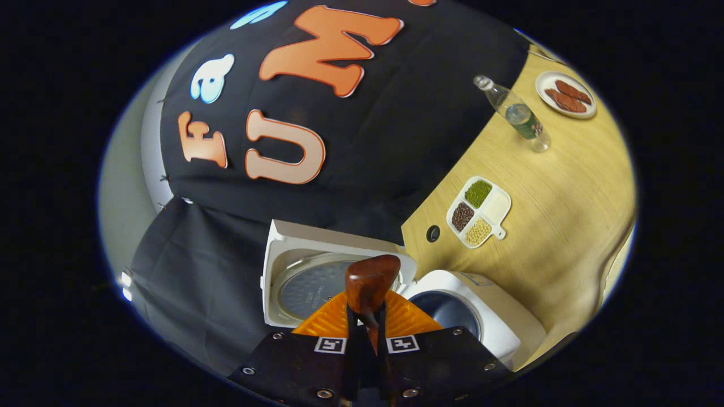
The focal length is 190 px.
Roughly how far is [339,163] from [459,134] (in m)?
0.44

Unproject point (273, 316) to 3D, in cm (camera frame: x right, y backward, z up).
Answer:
(-15.0, -22.1, -20.5)

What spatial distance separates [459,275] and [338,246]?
196mm

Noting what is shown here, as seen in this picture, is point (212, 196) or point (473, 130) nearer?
point (473, 130)

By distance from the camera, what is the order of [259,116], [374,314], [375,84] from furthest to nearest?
[259,116]
[375,84]
[374,314]

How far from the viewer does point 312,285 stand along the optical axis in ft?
0.72

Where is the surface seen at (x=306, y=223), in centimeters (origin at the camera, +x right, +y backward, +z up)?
(-30.7, -94.5, -9.5)

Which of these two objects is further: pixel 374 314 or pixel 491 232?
pixel 491 232

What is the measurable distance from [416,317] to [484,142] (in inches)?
21.79

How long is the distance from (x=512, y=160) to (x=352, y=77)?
482 millimetres

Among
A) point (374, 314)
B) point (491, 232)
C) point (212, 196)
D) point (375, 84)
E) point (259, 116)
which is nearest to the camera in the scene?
point (374, 314)

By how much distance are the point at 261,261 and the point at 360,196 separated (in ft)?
2.05

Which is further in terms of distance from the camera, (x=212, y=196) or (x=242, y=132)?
(x=212, y=196)

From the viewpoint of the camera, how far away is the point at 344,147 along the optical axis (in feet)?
1.88

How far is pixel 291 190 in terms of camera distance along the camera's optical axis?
0.74 metres

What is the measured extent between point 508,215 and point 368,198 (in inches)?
22.37

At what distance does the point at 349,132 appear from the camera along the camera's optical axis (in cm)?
52.5

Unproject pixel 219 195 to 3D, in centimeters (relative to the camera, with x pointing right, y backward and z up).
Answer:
(-79.4, -76.2, 7.3)

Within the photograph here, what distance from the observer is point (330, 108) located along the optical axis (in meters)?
0.45

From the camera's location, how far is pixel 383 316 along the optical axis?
0.297 ft

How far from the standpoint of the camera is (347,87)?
1.307ft

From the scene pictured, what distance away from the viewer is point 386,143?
558 millimetres

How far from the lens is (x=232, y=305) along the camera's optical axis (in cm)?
53.6
